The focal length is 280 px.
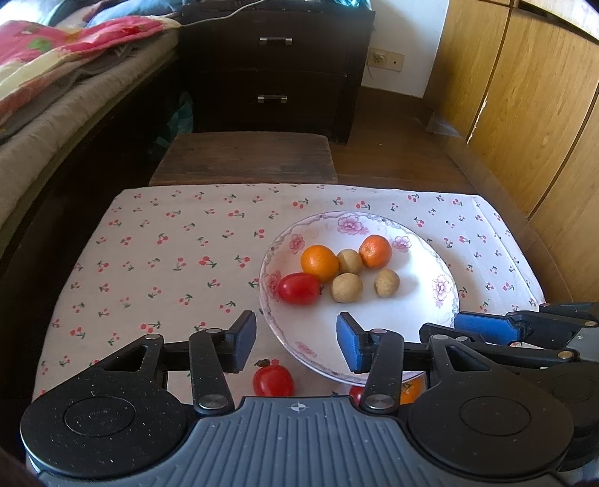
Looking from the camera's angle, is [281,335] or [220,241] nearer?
[281,335]

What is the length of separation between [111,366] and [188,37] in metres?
0.883

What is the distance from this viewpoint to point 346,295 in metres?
0.242

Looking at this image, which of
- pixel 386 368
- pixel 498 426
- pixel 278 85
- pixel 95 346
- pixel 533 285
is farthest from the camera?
pixel 278 85

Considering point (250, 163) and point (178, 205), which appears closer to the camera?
point (178, 205)

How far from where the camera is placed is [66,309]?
0.210 m

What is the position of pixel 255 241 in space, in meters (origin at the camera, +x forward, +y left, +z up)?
(0.308, 0.049, 0.003)

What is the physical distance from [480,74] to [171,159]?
1050mm

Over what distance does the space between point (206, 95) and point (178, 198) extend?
607 millimetres

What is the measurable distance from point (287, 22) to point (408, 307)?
79.4 centimetres

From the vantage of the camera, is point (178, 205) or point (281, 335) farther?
point (178, 205)

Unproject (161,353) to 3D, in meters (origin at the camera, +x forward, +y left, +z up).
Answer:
(0.080, 0.046, -0.036)

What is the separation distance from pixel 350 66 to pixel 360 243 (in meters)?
0.710

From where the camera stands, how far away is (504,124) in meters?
0.682

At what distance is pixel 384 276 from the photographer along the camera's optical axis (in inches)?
10.07

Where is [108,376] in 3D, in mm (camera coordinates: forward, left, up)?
(61, 55, -38)

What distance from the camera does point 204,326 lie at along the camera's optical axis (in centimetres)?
23.1

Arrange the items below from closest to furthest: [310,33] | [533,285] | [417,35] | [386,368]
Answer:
1. [386,368]
2. [533,285]
3. [310,33]
4. [417,35]

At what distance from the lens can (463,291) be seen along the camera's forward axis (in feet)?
0.915

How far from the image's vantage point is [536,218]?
1.962 ft

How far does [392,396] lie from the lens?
6.1 cm

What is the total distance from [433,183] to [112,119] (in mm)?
939

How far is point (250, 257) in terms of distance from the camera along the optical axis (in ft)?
0.954
